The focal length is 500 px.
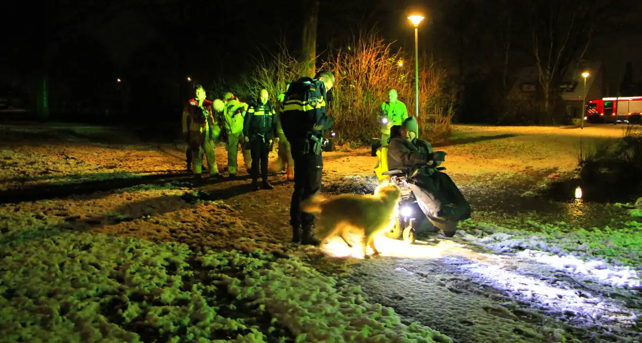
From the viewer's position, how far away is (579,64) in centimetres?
4988

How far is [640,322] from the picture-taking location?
4.04 meters

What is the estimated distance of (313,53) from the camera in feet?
64.3

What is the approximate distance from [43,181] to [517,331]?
9962mm

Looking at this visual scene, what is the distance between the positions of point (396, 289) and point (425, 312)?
54 centimetres

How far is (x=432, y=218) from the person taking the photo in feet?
20.2

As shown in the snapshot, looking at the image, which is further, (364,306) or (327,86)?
(327,86)

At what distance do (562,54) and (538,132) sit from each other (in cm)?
1694

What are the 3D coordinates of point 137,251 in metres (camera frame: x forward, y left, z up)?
(5.68, 2.06, -0.90)

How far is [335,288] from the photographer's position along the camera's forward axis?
4.73 meters

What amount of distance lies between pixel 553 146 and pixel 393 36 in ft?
54.2

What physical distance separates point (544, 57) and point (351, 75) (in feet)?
93.5

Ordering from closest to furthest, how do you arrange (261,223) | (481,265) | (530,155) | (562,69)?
(481,265)
(261,223)
(530,155)
(562,69)

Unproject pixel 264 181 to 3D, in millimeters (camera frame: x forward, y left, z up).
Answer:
(10141, 1145, -192)

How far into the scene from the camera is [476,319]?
13.4 feet

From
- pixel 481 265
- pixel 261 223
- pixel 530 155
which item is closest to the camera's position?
pixel 481 265

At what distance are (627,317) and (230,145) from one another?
861 cm

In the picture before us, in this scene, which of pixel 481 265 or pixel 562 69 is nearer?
pixel 481 265

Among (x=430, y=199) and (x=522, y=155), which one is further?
(x=522, y=155)

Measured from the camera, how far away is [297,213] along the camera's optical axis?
20.6 ft

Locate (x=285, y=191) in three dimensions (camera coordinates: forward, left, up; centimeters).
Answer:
(1005, 70, -40)

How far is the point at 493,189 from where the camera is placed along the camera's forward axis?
34.6 feet

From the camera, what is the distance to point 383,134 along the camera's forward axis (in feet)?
36.1
